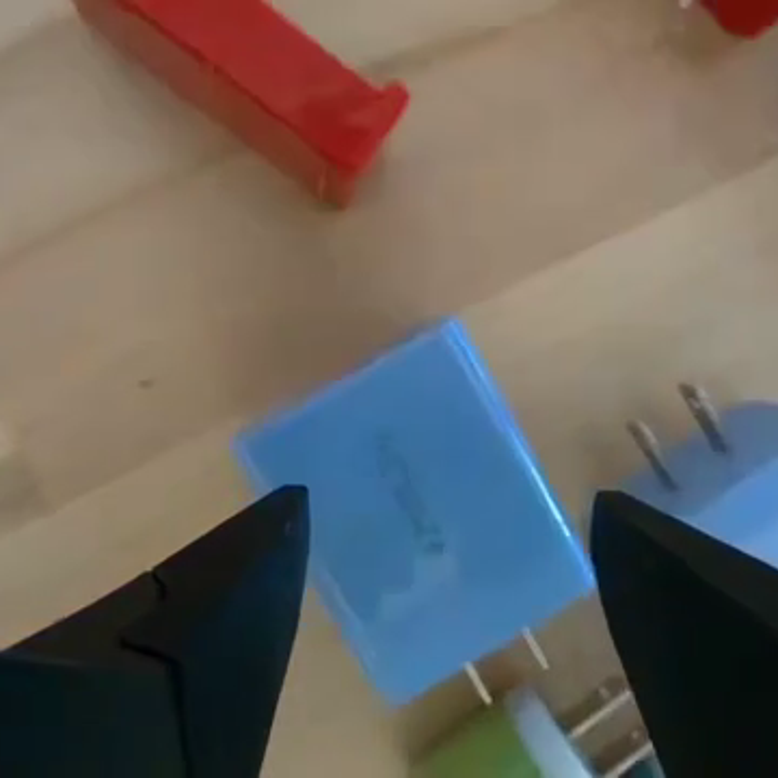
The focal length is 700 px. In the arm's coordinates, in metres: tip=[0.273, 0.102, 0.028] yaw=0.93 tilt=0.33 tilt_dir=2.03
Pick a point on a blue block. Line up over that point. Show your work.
Blue block: pixel (450, 560)
Going straight down, the gripper lands at: (432, 503)
Offset right in the picture ≈ 0.004 m
Offset up in the picture ≈ -0.010 m
Picture right, in the arm's axes = (cos(yaw), sin(yaw)) = (cos(0.93), sin(0.93)) = (0.598, 0.802)
Picture up, in the arm's axes = (-sin(yaw), cos(yaw)) = (-0.802, 0.598)
Move = offset right × picture right + offset up × picture up = 0.004 × (0.598, 0.802) + (-0.010) × (-0.802, 0.598) = (0.010, -0.003) m
Goal = tip + move = (0.273, 0.102) + (0.010, -0.003) = (0.283, 0.099) m
Distance to move = √(0.010² + (-0.003)²) = 0.010 m
Already lined up (within 0.02 m)? 0.010 < 0.02, so yes
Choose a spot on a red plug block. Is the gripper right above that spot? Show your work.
Red plug block: pixel (238, 61)
Going straight down, the gripper lands at: (432, 503)
Offset right in the picture ≈ -0.031 m
Offset up in the picture ≈ 0.070 m
Picture right, in the arm's axes = (cos(yaw), sin(yaw)) = (cos(0.93), sin(0.93)) = (0.598, 0.802)
Picture up, in the arm's axes = (-sin(yaw), cos(yaw)) = (-0.802, 0.598)
Move = offset right × picture right + offset up × picture up = -0.031 × (0.598, 0.802) + 0.070 × (-0.802, 0.598) = (-0.075, 0.017) m
Goal = tip + move = (0.273, 0.102) + (-0.075, 0.017) = (0.198, 0.119) m
Distance to move = √((-0.075)² + 0.017²) = 0.077 m
Lined up (within 0.02 m)? 0.077 ≥ 0.02, so no
